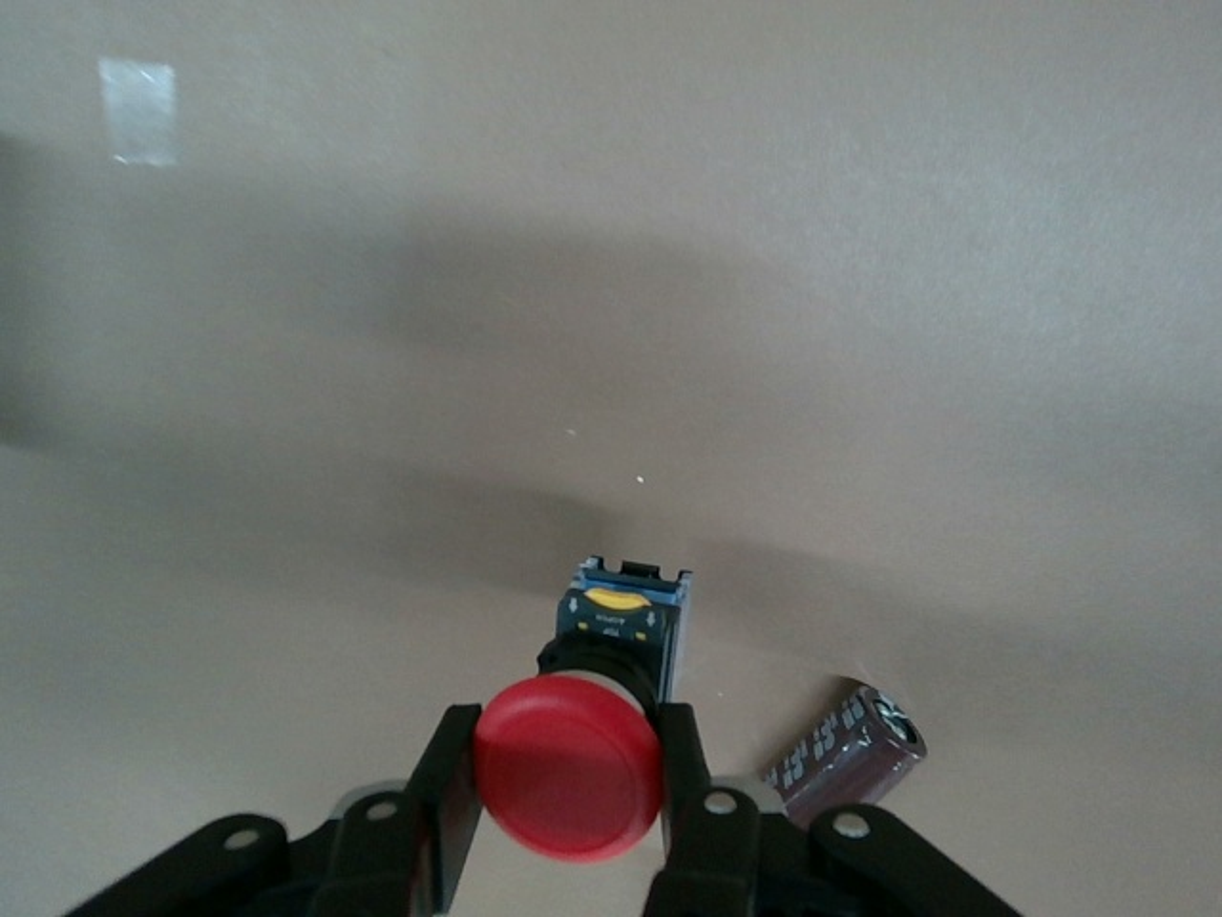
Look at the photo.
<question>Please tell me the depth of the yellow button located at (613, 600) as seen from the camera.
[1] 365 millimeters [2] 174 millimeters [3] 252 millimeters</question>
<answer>2</answer>
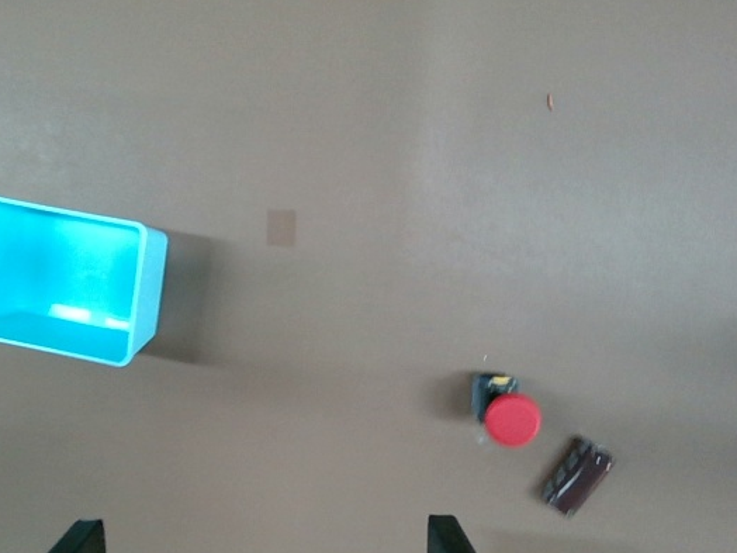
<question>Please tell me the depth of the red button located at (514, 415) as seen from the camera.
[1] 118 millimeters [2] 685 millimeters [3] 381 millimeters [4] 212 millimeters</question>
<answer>3</answer>
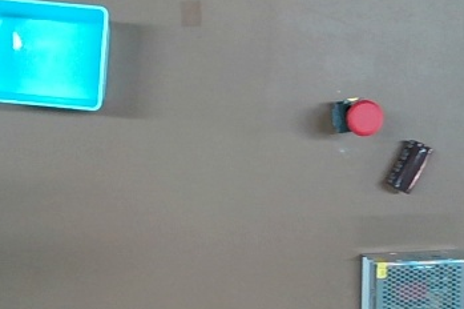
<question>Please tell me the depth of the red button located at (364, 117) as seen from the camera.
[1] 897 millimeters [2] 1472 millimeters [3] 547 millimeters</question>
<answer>3</answer>
